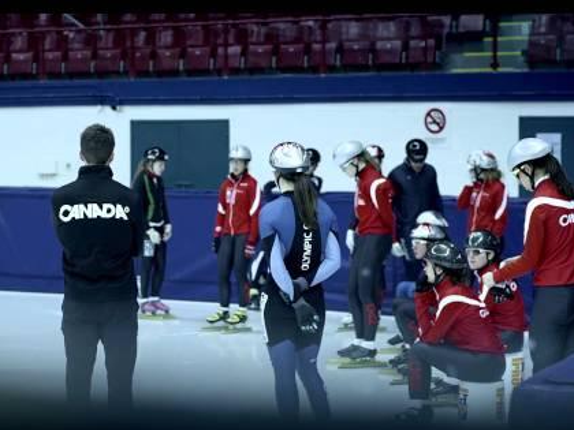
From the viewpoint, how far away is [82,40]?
79.5ft

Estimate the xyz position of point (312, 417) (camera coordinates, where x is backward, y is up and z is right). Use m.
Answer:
(-8.07, -1.25, 0.16)

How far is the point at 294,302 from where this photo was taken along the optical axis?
7271 millimetres

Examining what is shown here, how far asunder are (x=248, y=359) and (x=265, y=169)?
10032 millimetres

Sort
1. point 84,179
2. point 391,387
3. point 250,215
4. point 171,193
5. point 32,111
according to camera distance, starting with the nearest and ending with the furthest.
1. point 84,179
2. point 391,387
3. point 250,215
4. point 171,193
5. point 32,111

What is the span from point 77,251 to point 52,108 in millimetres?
16309

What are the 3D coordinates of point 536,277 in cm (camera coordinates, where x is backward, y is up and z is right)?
(-774, -37, 147)

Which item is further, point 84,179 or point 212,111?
point 212,111

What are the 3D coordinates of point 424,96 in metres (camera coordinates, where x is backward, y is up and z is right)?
(-19.83, 1.79, 2.06)

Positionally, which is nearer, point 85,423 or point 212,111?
point 85,423

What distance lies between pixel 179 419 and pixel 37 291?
8.97 metres

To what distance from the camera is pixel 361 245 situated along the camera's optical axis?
11.3 meters

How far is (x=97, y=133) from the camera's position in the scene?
6.72 m

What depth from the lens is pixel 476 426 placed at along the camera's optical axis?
8259 mm

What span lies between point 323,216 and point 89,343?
154 cm

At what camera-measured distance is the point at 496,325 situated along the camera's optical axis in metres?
8.78

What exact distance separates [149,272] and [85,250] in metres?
7.21

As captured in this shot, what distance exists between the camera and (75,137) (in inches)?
885

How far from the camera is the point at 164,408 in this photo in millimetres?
8547

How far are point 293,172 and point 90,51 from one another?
1662 centimetres

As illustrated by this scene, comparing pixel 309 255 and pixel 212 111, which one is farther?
pixel 212 111

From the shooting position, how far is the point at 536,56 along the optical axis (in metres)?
19.9

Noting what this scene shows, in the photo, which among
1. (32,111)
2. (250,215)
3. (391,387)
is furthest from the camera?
(32,111)
